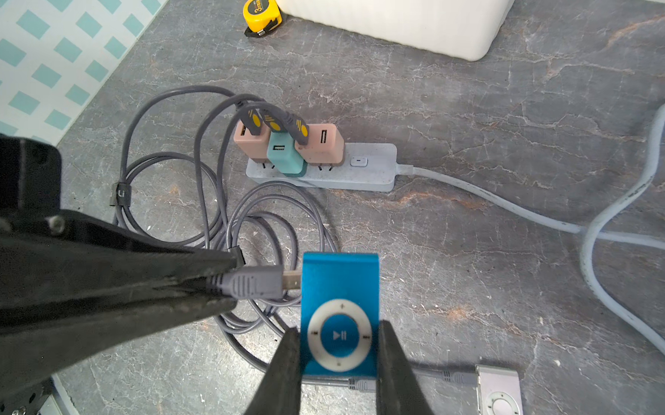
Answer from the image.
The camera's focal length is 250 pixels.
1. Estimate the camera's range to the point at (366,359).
7.4 centimetres.
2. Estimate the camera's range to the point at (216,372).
27.2 centimetres.
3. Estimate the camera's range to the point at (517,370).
21.1 centimetres.
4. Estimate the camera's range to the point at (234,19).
42.7 centimetres.
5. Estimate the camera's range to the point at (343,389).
23.9 centimetres.
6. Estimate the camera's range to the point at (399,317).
24.3 centimetres.
